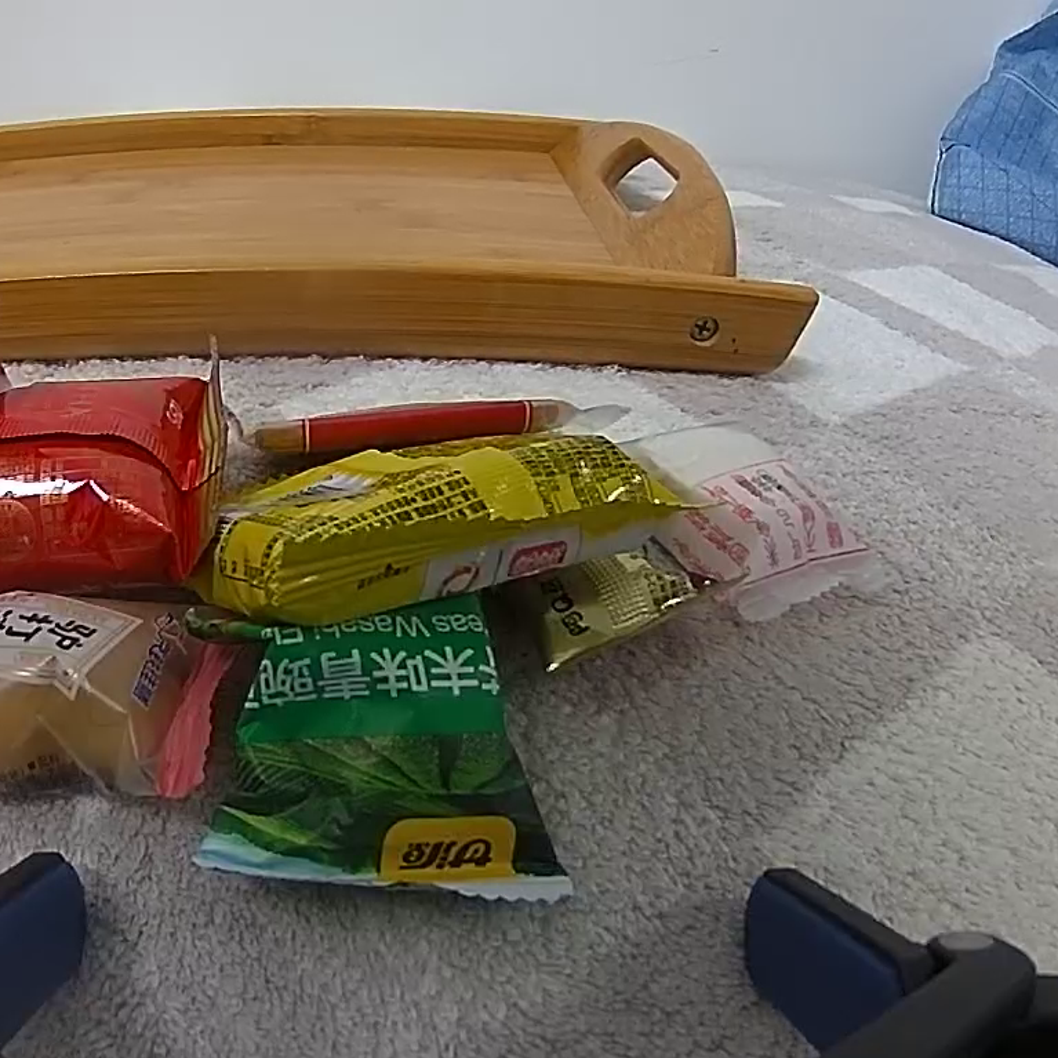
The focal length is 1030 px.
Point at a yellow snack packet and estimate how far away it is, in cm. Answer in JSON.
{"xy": [368, 533], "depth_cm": 14.7}
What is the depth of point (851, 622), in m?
0.197
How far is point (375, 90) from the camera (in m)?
0.658
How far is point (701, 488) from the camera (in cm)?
19.3
